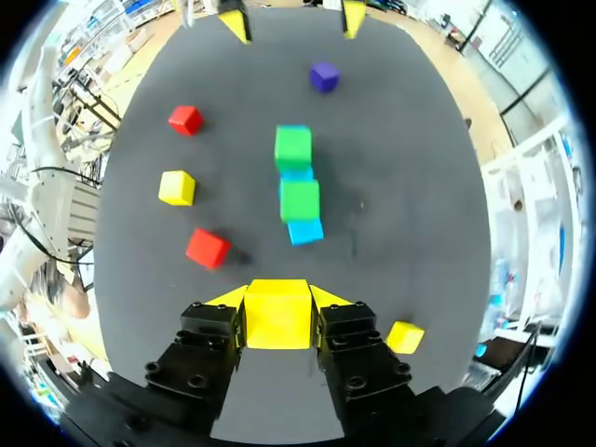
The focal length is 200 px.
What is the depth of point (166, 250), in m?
0.20
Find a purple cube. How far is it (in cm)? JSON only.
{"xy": [323, 74], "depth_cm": 21.0}
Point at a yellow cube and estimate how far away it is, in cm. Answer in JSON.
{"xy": [177, 186], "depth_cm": 18.3}
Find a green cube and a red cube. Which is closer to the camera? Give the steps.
Green cube: at (299, 196), depth: about 15.1 cm
Red cube: at (208, 249), depth: about 17.3 cm
Depths: 15.1 < 17.3
Closer: green cube
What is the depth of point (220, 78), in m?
0.24
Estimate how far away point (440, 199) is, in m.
0.21
